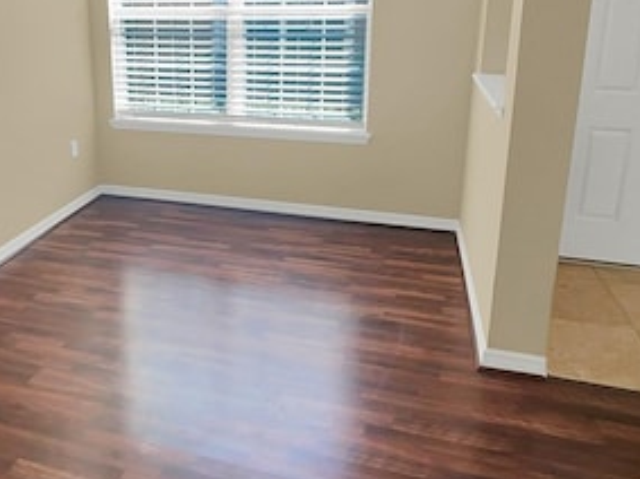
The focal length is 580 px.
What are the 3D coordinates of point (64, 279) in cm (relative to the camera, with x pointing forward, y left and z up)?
(300, 139, -21)

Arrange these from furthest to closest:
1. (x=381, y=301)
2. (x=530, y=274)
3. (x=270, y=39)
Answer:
1. (x=270, y=39)
2. (x=381, y=301)
3. (x=530, y=274)

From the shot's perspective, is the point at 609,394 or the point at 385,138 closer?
the point at 609,394

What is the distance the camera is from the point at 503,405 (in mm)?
2463

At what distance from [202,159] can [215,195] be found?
280 millimetres

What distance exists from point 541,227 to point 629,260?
4.55ft

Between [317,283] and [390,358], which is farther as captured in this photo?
[317,283]

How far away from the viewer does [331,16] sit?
355cm

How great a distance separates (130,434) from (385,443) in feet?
2.87

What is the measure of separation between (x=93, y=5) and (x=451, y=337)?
3.01m

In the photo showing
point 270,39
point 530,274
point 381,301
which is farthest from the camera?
point 270,39

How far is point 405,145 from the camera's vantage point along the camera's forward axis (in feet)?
12.4

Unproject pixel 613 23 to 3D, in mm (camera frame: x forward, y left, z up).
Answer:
(3110, -1426, 1116)

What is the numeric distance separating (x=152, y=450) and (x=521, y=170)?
1661mm

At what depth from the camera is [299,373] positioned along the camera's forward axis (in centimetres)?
250

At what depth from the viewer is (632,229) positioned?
11.5 ft

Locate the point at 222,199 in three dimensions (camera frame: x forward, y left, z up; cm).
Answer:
(409, 72, 30)

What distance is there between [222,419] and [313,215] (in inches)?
79.3

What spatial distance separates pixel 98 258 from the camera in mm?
3248

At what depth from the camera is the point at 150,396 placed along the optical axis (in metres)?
2.28

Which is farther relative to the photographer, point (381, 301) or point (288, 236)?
point (288, 236)

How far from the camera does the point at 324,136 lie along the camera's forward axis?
380 cm

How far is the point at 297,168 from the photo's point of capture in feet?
12.9
